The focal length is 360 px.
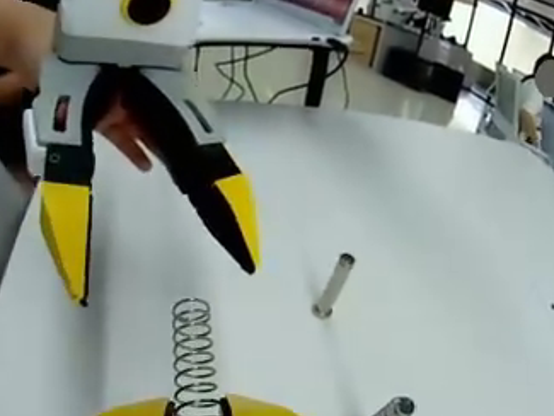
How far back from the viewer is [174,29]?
168mm

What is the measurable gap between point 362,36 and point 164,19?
5284mm

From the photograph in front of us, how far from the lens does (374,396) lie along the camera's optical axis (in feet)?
0.723

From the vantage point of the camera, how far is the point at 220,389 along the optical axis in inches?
7.93

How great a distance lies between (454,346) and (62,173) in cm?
31.3

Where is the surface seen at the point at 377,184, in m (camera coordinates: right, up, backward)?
(0.133, 0.031, -0.462)

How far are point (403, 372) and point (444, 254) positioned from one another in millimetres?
175

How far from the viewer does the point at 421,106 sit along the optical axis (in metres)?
4.069

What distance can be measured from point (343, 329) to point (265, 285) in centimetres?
7.2

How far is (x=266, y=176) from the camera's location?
0.420 meters

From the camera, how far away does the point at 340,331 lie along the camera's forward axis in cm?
26.0

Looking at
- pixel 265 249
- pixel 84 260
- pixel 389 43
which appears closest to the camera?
pixel 84 260

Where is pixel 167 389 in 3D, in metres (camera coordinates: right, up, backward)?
(-0.062, -0.111, -0.193)

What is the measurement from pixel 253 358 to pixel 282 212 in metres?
0.173

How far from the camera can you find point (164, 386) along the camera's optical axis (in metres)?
0.194

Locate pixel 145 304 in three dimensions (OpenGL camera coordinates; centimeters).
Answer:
(-9.3, -6.9, -24.0)

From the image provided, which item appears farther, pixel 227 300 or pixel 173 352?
pixel 227 300

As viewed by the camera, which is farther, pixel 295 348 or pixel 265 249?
pixel 265 249

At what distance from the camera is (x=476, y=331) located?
0.291m

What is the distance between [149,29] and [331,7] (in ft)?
1.359

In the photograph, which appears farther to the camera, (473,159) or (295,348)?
(473,159)

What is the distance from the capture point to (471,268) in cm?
36.6

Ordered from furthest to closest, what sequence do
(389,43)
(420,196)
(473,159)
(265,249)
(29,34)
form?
1. (389,43)
2. (473,159)
3. (420,196)
4. (265,249)
5. (29,34)
